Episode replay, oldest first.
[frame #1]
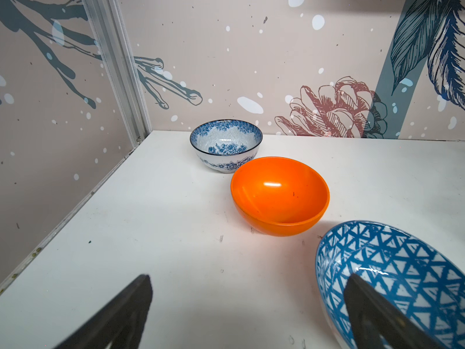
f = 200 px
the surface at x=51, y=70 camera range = 31cm
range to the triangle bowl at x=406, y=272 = 17cm
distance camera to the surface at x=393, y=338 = 6cm
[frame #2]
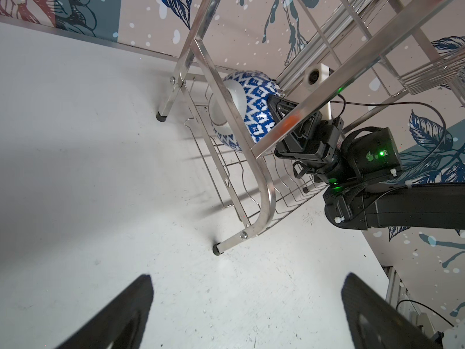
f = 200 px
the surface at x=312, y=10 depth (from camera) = 54cm
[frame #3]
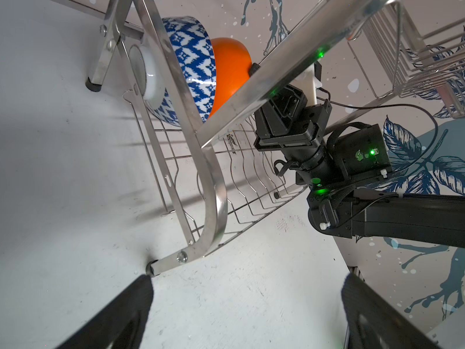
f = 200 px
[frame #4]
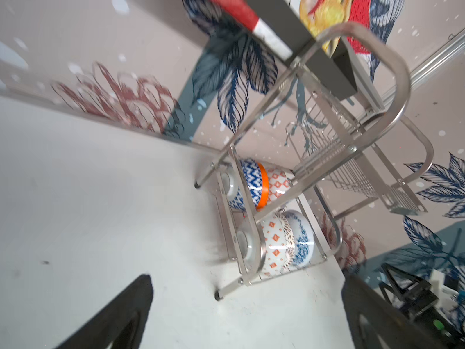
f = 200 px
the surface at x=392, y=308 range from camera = 7cm
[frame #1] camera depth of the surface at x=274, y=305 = 18cm
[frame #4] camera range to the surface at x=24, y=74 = 36cm
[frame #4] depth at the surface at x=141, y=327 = 9cm
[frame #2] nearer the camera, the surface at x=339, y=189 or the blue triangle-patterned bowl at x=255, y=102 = the blue triangle-patterned bowl at x=255, y=102
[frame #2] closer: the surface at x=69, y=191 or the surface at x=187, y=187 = the surface at x=69, y=191
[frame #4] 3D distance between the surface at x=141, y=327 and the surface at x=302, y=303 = 52cm
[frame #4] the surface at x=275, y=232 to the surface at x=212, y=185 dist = 24cm
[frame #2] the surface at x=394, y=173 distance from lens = 27cm
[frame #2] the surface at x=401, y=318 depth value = 6cm
